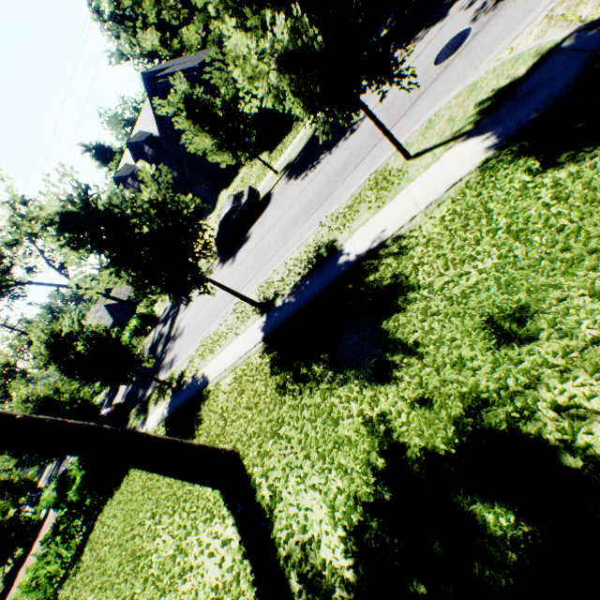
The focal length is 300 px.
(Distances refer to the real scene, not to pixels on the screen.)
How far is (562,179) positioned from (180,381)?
603 inches

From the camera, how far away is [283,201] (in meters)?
15.4

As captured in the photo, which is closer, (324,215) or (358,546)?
(358,546)

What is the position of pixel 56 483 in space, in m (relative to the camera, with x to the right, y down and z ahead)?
(-16.79, 12.65, 20.70)

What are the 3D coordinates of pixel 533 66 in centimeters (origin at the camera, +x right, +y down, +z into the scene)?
(446, -446, 573)

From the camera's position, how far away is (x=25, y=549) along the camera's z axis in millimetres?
29578

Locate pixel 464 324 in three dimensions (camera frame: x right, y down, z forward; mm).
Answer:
(2260, 341, 4121)

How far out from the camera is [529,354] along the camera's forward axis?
3.22 metres

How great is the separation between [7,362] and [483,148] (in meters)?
52.9

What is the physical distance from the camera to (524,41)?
636 centimetres

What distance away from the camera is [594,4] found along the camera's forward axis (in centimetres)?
531

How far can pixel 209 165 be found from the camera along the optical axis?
109ft

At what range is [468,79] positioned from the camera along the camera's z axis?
24.2ft

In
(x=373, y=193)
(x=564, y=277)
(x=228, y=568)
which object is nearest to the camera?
(x=564, y=277)

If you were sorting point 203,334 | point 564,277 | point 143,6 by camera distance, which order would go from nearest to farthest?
point 564,277 → point 203,334 → point 143,6

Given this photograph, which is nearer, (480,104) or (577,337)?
(577,337)

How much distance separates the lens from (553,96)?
5055 mm

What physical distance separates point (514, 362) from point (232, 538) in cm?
568

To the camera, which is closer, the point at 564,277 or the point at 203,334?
the point at 564,277

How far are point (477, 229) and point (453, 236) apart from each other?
462mm

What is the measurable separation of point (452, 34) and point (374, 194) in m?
5.92

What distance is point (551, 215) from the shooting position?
3949 millimetres

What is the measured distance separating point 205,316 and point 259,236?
550 cm
